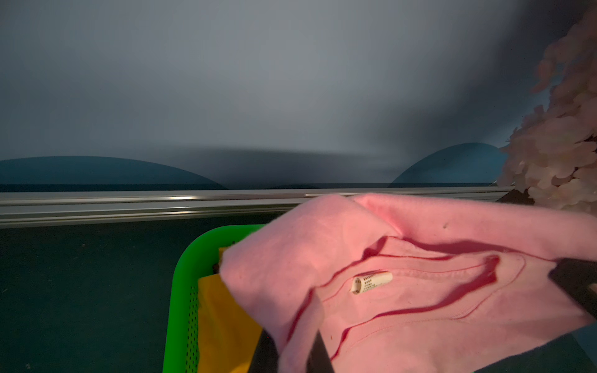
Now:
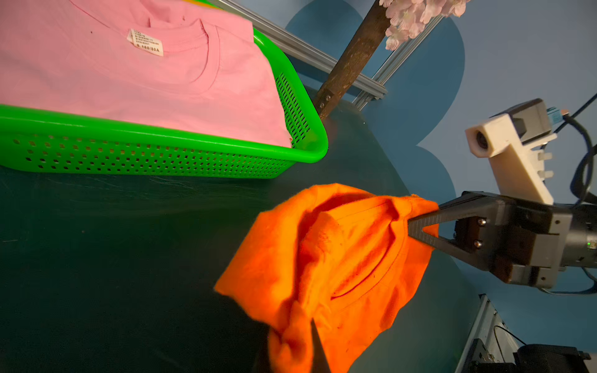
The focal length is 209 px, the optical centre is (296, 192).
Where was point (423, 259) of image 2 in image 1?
moved
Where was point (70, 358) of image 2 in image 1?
out of view
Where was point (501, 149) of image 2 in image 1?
moved
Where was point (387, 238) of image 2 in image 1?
moved
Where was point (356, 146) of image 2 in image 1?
hidden
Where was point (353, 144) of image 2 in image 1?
hidden
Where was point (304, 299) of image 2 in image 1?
moved
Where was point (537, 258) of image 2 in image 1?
out of view
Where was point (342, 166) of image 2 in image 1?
hidden
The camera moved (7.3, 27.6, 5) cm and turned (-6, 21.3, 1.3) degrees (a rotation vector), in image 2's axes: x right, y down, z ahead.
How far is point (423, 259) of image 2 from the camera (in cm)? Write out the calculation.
Same point in image 1: it moved, so can't triangulate
Estimated depth ≈ 21.7 cm
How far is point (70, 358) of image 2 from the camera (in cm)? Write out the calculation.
Same point in image 1: out of view, so can't triangulate
Estimated depth ≈ 14.4 cm
